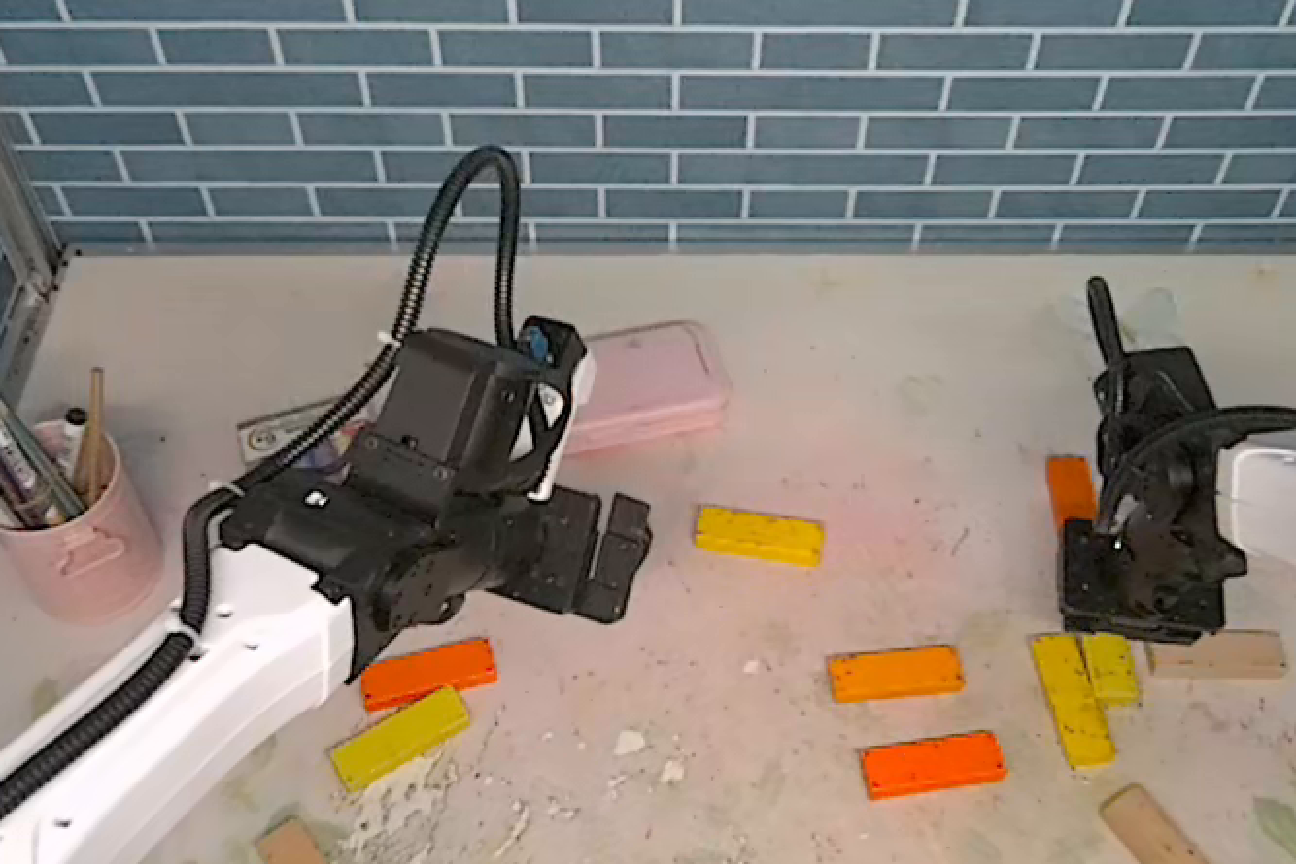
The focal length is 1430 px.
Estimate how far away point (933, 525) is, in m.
1.06
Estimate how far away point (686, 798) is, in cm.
92.4
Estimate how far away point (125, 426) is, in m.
1.12
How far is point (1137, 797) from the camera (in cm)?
92.1
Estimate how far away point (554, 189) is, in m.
1.22
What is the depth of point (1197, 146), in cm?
119.1
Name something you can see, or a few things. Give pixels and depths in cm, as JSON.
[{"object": "orange block centre low", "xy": [943, 760], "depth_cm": 93.5}, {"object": "pens in cup", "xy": [26, 480], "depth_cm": 94.3}]
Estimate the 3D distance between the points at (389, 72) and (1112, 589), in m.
0.66
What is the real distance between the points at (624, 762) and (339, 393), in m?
0.39
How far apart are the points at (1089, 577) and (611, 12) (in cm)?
54.0
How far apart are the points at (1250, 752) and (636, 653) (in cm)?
41.6
